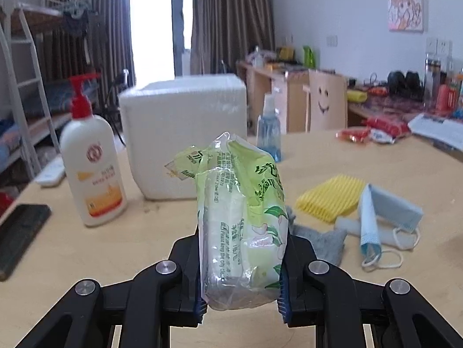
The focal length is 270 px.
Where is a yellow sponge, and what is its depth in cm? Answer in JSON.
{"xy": [335, 197], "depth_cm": 34.9}
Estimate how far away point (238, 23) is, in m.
3.377
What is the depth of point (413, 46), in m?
1.191
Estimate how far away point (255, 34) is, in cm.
346.6
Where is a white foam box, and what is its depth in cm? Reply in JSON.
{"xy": [170, 116], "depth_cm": 34.0}
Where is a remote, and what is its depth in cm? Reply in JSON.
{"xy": [53, 174], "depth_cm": 42.1}
